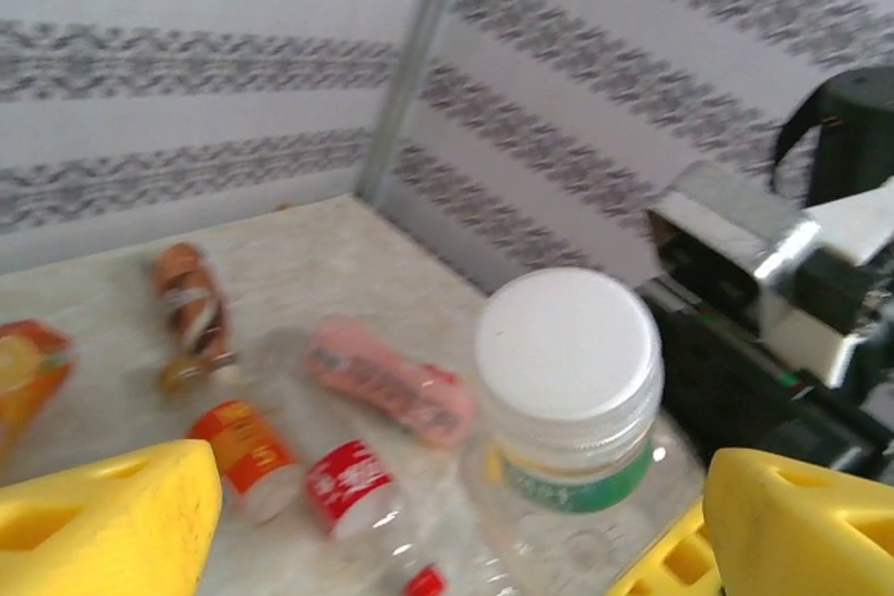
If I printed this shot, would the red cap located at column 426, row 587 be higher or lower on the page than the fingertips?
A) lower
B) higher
A)
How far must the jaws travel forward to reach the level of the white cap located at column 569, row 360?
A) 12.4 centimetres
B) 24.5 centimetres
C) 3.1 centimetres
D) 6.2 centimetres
C)
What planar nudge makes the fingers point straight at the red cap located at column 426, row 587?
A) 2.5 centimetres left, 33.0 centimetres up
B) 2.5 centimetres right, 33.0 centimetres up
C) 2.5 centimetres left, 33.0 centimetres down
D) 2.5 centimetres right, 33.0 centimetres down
C)
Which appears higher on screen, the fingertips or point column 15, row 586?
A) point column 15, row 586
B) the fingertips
B)
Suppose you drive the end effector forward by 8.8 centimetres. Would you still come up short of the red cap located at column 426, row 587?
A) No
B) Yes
B)
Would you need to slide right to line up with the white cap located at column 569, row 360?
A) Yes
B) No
A)
